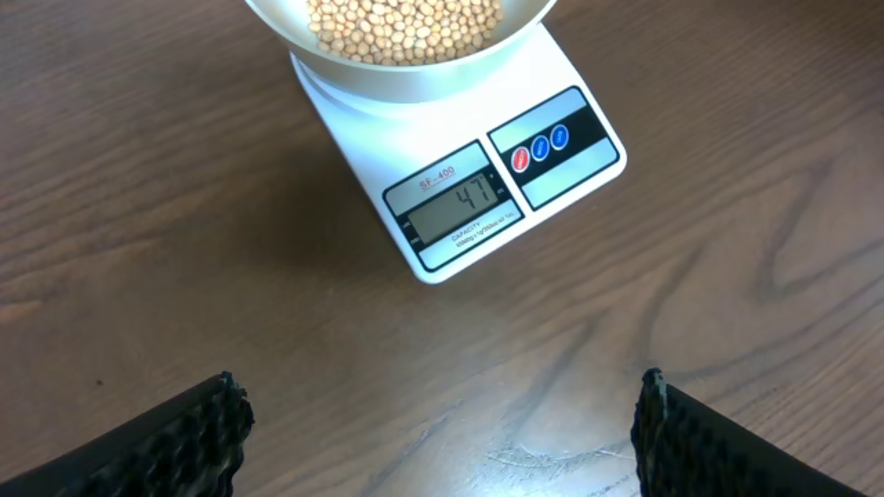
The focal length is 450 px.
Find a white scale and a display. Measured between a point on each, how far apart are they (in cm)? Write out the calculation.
White scale: at (474, 160), depth ≈ 27.1 cm
Display: at (471, 198), depth ≈ 26.9 cm
Difference across the image ≈ 2.3 cm
Depth difference = 27.1 − 26.9 = 0.2 cm
Distance = √(difference across the image² + depth difference²) = √(2.3² + 0.2²) = 2.3 cm
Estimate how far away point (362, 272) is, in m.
0.275
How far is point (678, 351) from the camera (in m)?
0.276
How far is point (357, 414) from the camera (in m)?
0.259
